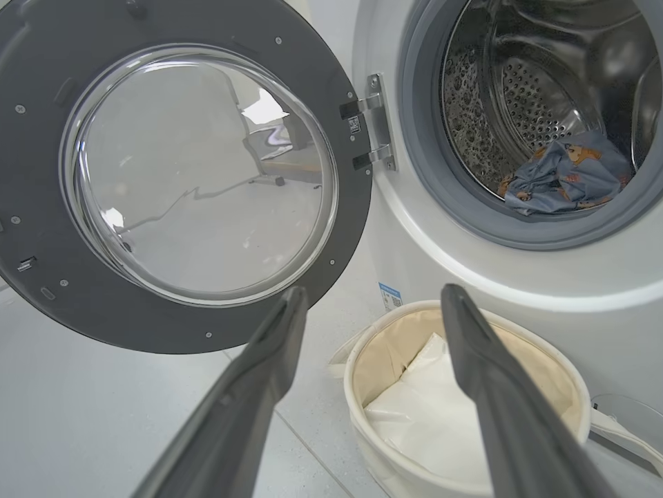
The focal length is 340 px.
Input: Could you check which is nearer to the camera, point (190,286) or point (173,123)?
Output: point (173,123)
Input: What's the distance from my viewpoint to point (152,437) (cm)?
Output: around 73.3 centimeters
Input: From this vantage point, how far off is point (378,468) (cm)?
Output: around 40.3 centimeters
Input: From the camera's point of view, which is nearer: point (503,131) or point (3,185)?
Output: point (3,185)
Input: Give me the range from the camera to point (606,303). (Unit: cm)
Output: around 34.9 centimeters
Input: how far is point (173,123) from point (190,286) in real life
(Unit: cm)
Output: around 19.4 centimeters
